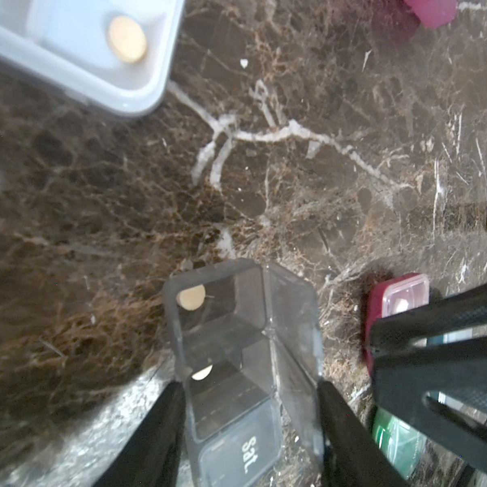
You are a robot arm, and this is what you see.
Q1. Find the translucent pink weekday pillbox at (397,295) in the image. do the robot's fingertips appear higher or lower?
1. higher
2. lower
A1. 2. lower

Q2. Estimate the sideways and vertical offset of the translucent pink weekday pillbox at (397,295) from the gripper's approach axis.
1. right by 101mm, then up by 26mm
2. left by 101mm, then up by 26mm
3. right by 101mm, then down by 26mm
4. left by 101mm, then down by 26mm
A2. 3. right by 101mm, then down by 26mm

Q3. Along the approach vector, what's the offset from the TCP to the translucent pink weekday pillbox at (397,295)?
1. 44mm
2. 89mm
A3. 2. 89mm

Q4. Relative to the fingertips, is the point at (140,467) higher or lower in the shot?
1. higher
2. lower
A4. 2. lower

